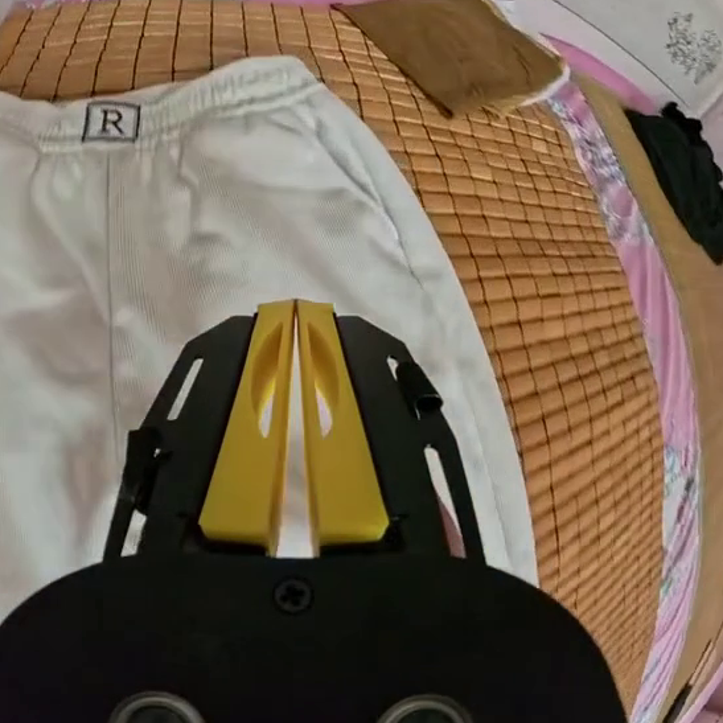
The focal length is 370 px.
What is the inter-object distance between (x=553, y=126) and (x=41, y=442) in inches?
28.27

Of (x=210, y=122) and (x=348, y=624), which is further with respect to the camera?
(x=210, y=122)

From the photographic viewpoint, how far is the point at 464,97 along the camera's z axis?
1.248ft

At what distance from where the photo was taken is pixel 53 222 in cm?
18.2

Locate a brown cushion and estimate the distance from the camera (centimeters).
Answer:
(452, 48), 39.2 centimeters

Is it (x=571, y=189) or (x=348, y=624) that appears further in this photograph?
(x=571, y=189)

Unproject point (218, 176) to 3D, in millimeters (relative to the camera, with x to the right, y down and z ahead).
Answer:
(-100, -132, 230)

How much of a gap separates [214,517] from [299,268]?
0.205m

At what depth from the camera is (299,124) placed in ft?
0.832

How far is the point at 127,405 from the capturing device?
19.2cm

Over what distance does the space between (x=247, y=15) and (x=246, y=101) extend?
0.659 feet

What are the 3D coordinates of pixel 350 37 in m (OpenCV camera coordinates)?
(0.004, -0.390, 0.346)

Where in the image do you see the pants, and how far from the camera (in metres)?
[188,253], 0.218 metres

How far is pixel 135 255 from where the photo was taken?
206 millimetres

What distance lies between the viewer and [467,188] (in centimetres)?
36.1

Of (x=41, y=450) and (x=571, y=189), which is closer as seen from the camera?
(x=41, y=450)

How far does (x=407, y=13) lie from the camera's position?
382 mm

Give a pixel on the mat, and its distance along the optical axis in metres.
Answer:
(518, 213), 0.388 metres

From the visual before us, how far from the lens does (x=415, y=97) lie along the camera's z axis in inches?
14.23

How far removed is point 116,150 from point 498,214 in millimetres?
372
